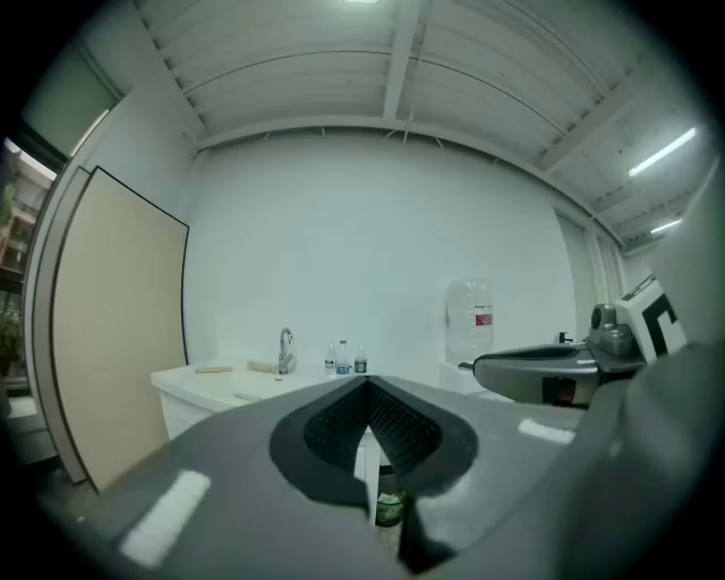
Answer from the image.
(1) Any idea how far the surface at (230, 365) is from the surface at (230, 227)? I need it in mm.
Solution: 978 mm
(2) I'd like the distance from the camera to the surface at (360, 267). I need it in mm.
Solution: 1055 mm
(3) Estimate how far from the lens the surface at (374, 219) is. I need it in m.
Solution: 1.118 m
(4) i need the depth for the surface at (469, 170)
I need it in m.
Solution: 1.293 m
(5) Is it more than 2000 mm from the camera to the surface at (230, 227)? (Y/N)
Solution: N
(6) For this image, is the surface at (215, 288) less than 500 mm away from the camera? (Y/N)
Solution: N
